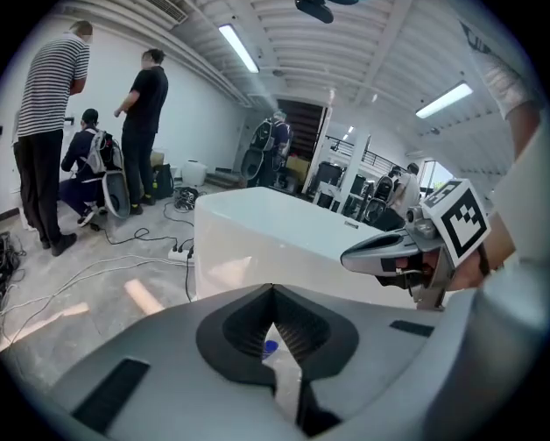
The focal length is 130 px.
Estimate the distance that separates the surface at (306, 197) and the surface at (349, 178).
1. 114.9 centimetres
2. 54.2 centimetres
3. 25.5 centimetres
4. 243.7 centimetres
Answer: 1.
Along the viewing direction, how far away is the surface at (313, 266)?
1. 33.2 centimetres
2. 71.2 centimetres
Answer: 1.
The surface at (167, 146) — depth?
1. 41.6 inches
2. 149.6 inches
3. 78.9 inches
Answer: 3.
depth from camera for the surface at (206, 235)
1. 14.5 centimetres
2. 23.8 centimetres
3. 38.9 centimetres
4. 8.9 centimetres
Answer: 3.
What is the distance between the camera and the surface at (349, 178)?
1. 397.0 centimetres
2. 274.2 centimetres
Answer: 2.
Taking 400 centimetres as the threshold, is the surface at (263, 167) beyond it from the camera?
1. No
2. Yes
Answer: 1.
